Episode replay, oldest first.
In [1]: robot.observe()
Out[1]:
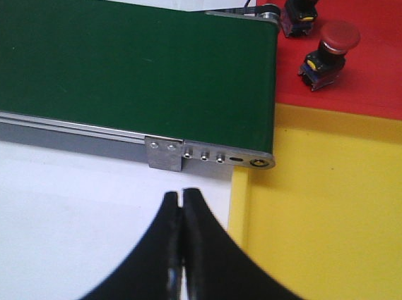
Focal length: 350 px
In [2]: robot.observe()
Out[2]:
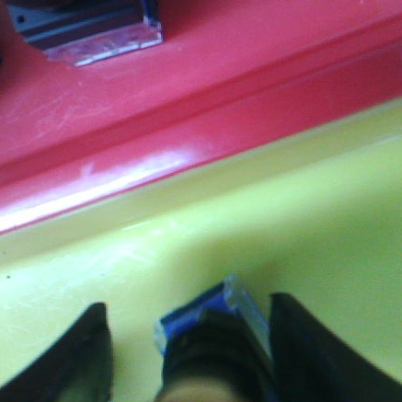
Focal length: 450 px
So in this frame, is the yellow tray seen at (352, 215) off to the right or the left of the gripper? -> right
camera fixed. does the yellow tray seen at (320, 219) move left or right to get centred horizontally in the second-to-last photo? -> left
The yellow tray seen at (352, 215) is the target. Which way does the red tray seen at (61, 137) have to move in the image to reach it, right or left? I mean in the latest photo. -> right
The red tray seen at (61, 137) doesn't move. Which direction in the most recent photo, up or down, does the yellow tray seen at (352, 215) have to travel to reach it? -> up
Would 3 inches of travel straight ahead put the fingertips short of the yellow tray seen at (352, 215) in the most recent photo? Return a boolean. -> false
